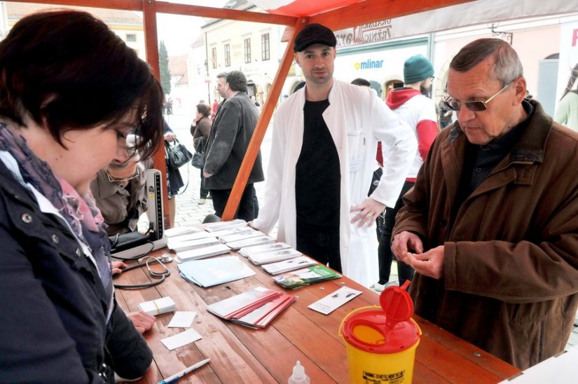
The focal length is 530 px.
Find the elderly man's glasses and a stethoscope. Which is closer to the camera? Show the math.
Elderly man's glasses: pixel (472, 104), depth ≈ 141.4 cm
Stethoscope: pixel (150, 272), depth ≈ 182.4 cm
Compare the depths: 141.4 < 182.4
Closer to the camera: elderly man's glasses
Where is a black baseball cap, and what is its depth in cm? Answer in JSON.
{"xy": [314, 37], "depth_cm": 212.1}
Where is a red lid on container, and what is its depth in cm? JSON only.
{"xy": [383, 324], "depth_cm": 110.8}
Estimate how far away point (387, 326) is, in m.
1.099
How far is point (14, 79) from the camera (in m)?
0.902
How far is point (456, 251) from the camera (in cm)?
136.0
